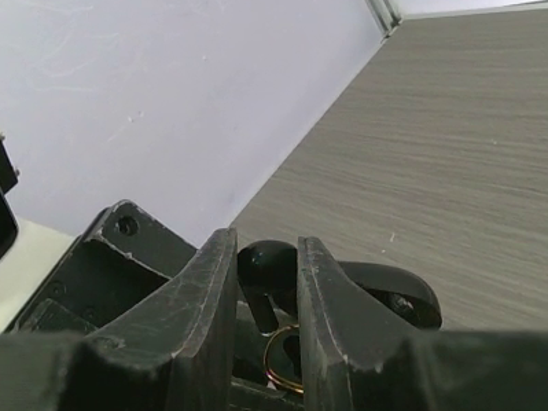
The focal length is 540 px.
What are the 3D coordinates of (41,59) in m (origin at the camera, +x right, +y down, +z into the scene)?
(-0.261, -0.164, 0.598)

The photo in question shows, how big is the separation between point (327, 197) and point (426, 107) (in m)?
0.162

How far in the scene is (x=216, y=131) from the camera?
0.746m

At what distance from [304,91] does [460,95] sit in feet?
0.878

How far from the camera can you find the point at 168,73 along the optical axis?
2.259 feet

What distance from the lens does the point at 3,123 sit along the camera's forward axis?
0.590 meters

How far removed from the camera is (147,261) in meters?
0.198

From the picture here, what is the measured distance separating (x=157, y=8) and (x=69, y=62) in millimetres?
129

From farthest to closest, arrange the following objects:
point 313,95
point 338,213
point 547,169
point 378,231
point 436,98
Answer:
point 313,95 → point 436,98 → point 338,213 → point 378,231 → point 547,169

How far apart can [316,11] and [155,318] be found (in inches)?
30.81

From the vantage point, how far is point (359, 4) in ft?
2.781

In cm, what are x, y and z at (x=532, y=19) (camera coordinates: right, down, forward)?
(31.4, -22.6, 64.2)

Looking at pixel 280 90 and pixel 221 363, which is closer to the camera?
pixel 221 363

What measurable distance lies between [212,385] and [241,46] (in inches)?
27.54

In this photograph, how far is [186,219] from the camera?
749mm

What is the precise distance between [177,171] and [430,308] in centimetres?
60.0

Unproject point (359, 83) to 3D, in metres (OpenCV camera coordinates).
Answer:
(0.122, -0.175, 0.765)

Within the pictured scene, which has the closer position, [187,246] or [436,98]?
[187,246]

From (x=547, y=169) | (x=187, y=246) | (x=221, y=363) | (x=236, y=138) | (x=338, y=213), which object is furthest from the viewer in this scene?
(x=236, y=138)

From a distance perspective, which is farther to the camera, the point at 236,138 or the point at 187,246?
the point at 236,138

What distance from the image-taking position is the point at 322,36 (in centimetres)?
81.9

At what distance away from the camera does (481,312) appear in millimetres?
432

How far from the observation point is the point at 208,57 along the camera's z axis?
28.19 inches
